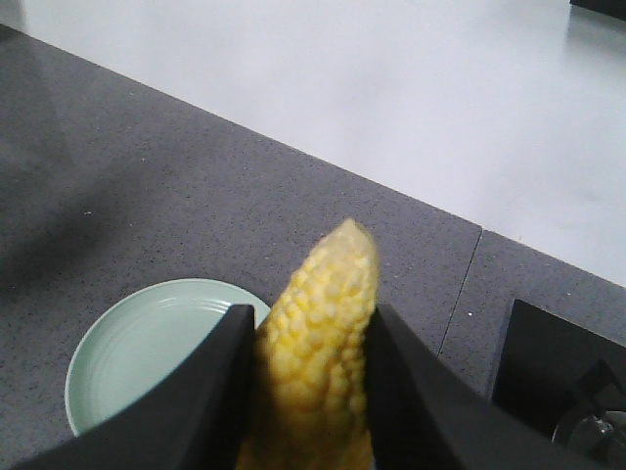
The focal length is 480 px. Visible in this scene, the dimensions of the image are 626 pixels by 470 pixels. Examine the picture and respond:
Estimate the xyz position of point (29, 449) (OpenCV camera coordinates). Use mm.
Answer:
(-233, 189, 399)

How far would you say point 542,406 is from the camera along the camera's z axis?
48.8 centimetres

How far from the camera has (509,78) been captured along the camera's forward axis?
1.787ft

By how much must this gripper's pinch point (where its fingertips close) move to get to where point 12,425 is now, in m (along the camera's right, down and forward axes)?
(-0.254, 0.143, 0.290)

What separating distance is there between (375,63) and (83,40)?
51.9cm

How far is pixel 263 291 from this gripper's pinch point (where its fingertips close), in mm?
429

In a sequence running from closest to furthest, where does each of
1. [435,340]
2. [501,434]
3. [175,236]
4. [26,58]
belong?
1. [501,434]
2. [435,340]
3. [175,236]
4. [26,58]

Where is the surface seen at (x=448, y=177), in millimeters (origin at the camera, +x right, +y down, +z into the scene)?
(184, -58, 656)

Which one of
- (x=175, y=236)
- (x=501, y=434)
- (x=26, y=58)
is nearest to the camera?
(x=501, y=434)

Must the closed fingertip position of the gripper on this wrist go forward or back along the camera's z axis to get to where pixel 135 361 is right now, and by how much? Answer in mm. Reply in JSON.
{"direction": "forward", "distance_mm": 337}

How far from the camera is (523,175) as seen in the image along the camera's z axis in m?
0.605

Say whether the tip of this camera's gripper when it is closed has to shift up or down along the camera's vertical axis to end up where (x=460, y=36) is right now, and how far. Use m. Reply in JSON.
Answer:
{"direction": "up", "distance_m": 0.235}

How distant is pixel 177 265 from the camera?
0.554 metres

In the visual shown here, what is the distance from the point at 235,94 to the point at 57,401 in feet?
1.575

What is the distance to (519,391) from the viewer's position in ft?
1.632

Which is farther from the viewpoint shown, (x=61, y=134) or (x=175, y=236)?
(x=61, y=134)

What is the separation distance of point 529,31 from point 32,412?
599 mm

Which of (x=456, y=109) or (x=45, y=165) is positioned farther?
(x=45, y=165)

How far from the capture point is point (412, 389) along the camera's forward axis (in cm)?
7.9

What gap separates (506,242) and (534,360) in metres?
0.183

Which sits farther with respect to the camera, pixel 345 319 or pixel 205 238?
pixel 205 238

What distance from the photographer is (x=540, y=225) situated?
636 millimetres

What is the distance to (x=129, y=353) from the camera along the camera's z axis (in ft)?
1.512

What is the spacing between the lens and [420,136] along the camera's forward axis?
0.639 meters

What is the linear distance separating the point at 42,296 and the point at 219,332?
1.578 feet

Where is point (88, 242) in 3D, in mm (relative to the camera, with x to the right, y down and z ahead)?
(-258, 25, 560)

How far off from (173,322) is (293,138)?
0.354 metres
